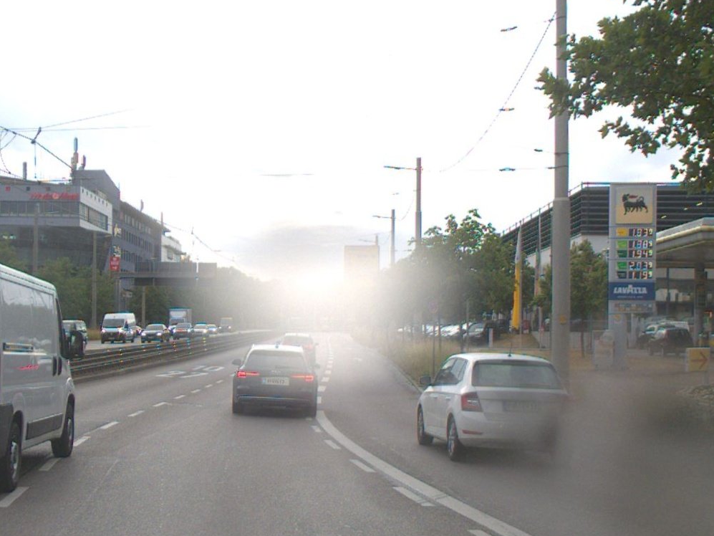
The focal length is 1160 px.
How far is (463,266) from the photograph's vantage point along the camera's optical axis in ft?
143

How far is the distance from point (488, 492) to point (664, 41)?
16.7ft

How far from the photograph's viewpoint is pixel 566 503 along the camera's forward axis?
12.4m

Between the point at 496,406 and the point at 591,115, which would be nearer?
the point at 591,115

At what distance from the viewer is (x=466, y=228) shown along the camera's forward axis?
4384 cm

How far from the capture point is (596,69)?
14.2 m

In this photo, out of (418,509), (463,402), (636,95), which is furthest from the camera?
(463,402)

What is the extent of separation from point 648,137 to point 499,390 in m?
3.65

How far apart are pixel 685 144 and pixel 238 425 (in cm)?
1098

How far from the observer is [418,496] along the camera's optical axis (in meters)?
12.5

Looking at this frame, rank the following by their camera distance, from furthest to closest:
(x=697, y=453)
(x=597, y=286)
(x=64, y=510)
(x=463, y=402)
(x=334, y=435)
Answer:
(x=597, y=286) > (x=334, y=435) > (x=463, y=402) > (x=697, y=453) > (x=64, y=510)

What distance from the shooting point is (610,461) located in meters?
17.5

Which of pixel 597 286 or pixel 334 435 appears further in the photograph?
pixel 597 286

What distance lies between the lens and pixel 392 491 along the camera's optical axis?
1284cm

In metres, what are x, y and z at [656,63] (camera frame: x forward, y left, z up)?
(14.41, -3.56, 2.33)

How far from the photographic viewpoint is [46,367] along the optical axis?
1249cm

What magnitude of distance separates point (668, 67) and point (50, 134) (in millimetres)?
22096

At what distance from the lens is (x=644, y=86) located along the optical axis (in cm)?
1357

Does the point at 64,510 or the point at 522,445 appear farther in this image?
the point at 522,445

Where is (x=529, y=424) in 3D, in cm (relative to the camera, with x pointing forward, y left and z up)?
(1516, -221, -193)

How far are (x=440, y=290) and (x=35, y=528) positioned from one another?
33436 mm

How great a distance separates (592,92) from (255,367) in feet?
36.3

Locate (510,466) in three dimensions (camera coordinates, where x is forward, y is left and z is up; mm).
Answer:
(16190, -2116, -2611)
